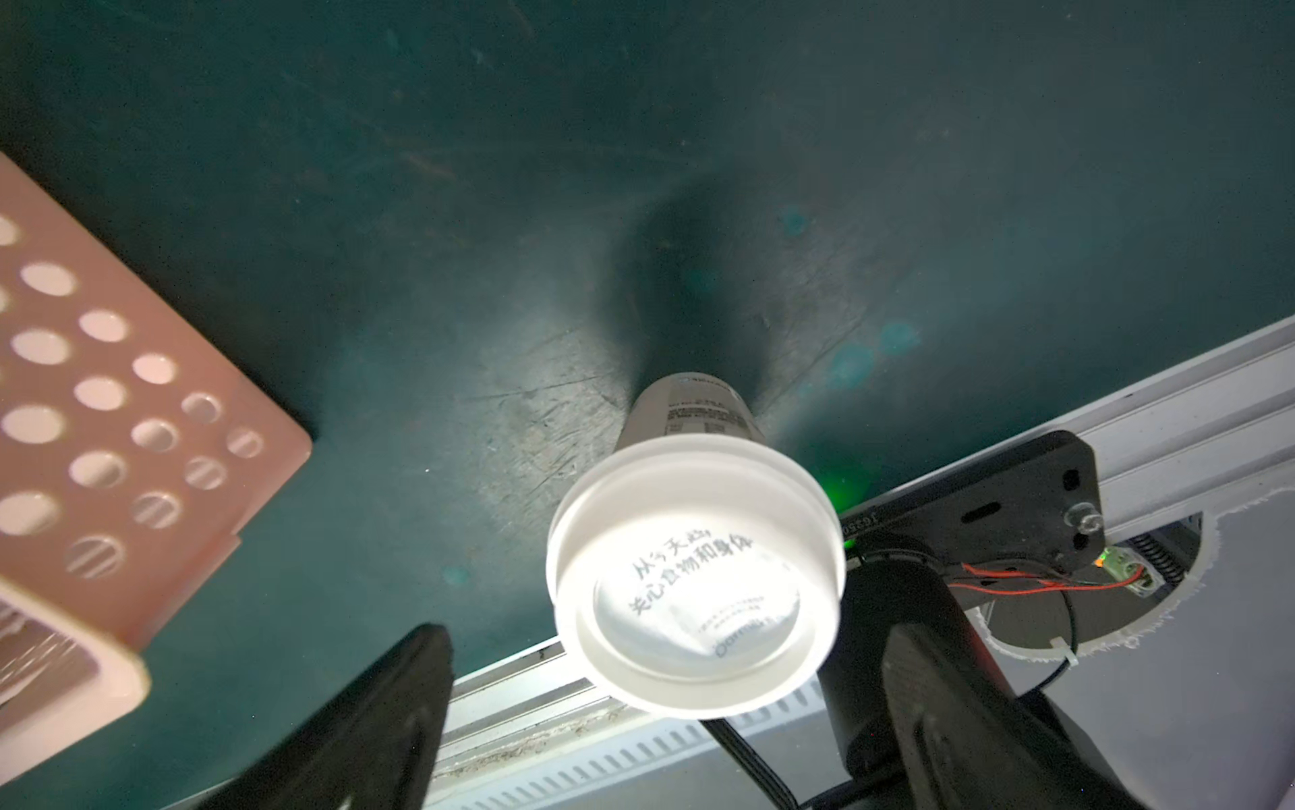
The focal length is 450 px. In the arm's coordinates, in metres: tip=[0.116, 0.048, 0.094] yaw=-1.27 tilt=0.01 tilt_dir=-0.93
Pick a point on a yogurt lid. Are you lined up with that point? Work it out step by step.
Yogurt lid: at (693, 589)
Where the gripper would land: (661, 432)
Gap right in the picture ~ 0.006 m
Gap up in the picture ~ 0.011 m (measured parallel to the ground, though from here the point appears below the landing spot)
Picture right, in the arm's axes = (cos(yaw), sin(yaw)) = (cos(-1.27), sin(-1.27)) = (0.296, -0.955)
Picture up, in the arm's axes = (-sin(yaw), cos(yaw)) = (0.955, 0.296)
Move = gap right * picture right + gap up * picture up = 0.006 * (0.296, -0.955) + 0.011 * (0.955, 0.296) = (0.012, -0.002) m
Target = tip + move = (0.116, 0.048) + (0.012, -0.002) = (0.128, 0.046) m
Distance to move = sqrt(0.012**2 + (-0.002)**2) = 0.012 m
Lined up (within 0.02 m)? 0.012 < 0.02, so yes
